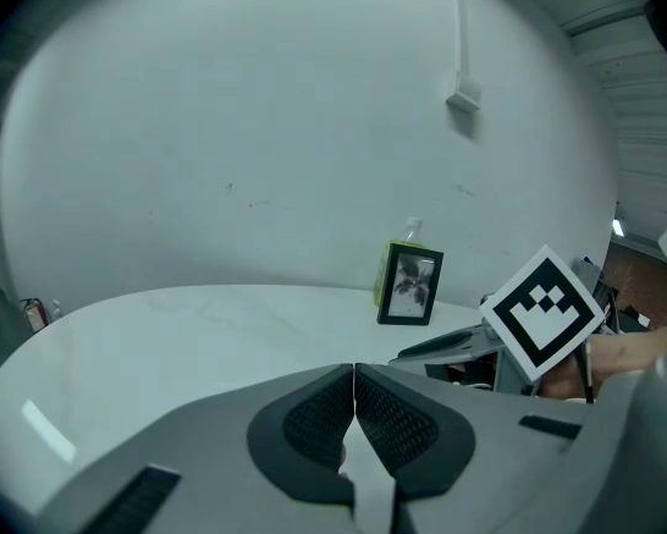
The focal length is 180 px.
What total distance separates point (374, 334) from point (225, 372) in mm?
236

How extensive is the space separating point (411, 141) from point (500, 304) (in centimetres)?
45.2

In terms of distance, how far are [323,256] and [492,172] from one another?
574mm

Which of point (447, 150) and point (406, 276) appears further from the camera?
point (447, 150)

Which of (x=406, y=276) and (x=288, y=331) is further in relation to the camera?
(x=406, y=276)

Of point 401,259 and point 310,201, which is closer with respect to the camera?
point 401,259

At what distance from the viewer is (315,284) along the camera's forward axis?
476 millimetres

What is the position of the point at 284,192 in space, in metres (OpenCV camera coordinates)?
(-0.114, -0.170, 0.405)

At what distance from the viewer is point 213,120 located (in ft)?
1.098

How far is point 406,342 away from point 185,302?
16.54 inches

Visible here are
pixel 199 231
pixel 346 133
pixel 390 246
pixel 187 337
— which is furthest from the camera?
pixel 199 231

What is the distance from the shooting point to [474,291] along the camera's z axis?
0.530 meters

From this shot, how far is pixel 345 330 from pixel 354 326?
0.023 metres

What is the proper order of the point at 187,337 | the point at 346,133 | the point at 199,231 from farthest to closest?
the point at 199,231
the point at 346,133
the point at 187,337

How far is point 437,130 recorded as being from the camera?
1.227ft

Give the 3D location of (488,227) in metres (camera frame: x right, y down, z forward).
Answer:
(0.484, -0.128, 0.466)

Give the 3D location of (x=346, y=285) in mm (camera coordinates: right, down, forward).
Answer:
(33, 48, 483)

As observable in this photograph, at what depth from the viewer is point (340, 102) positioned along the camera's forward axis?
347mm

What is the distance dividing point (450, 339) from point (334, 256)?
33.3 centimetres

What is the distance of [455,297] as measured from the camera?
52.3cm

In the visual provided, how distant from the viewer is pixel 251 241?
43.3cm

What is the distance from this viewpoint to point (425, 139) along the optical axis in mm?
382

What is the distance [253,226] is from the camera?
0.424 m
